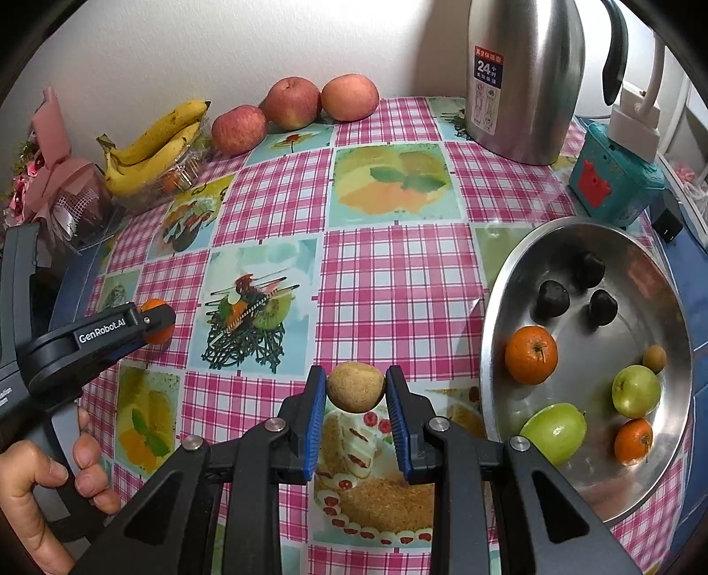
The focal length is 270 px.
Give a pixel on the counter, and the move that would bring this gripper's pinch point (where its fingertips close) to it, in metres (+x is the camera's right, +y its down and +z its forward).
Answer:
(398,274), offset (0.033, -0.058, 0.070)

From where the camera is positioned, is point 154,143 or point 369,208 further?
point 154,143

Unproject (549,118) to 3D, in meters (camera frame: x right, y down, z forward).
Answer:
(0.194, -0.183, 0.166)

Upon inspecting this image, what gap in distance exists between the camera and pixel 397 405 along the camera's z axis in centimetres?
9.3

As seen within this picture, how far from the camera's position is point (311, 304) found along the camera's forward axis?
0.669 ft

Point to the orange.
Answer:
(152, 304)

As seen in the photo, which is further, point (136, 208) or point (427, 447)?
point (136, 208)

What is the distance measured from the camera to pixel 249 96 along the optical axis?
0.300 meters

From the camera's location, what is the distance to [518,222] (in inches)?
7.72

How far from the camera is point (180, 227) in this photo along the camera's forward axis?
276 mm

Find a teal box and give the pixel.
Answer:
(615, 176)

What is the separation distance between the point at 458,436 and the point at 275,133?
40.8 cm

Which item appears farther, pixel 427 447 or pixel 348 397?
pixel 348 397

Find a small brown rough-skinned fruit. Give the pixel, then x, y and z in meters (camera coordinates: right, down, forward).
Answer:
(355, 386), at (0.001, 0.035, 0.112)

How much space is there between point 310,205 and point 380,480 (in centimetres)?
23.3

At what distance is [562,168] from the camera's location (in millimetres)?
214

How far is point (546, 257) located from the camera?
16.3cm

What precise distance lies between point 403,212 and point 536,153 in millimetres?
175

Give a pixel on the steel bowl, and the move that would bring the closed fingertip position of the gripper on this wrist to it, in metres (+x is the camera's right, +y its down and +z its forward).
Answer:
[495, 309], offset (0.082, -0.033, 0.014)

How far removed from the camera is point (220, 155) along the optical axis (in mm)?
336

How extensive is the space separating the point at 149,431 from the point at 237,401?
0.120 metres

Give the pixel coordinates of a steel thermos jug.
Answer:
(524, 79)

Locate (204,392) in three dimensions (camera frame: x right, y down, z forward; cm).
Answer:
(-12.4, 7.3, 19.4)
